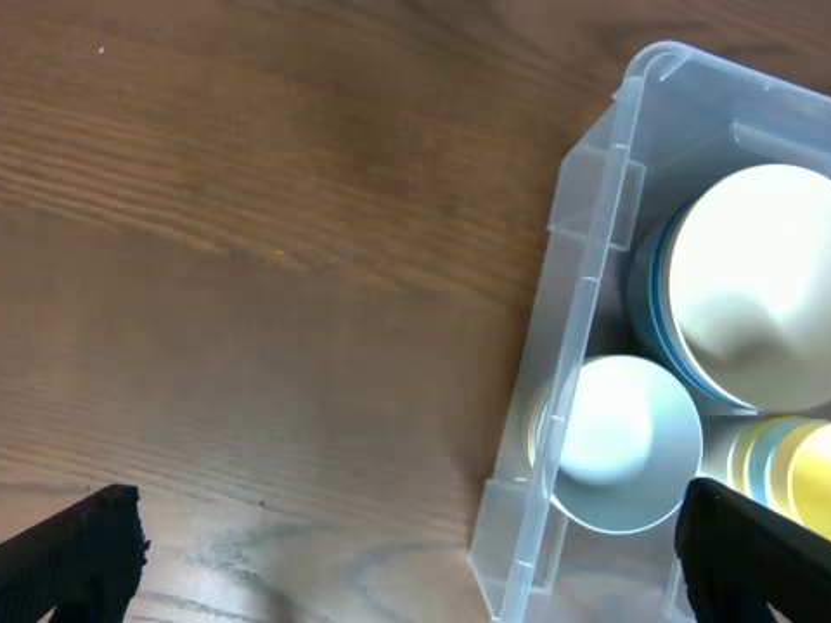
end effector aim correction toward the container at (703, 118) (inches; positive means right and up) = 8, 1
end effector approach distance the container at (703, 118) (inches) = 13
